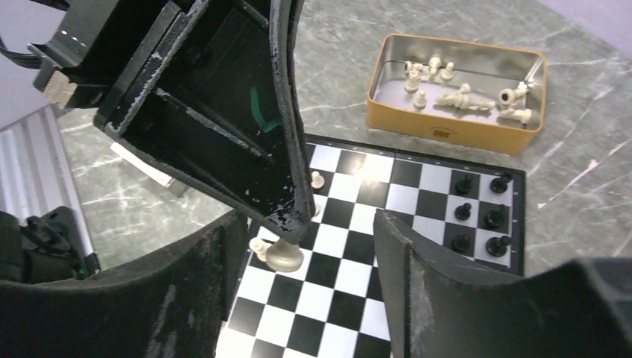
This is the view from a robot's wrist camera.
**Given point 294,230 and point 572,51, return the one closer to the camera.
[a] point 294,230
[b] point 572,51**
a

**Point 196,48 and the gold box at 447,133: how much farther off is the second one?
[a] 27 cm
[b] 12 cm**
a

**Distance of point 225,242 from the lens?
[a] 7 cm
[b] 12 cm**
b

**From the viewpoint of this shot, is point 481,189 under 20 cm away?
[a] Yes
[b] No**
b

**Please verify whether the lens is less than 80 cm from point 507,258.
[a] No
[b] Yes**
b

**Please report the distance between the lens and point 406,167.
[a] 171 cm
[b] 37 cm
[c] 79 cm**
b

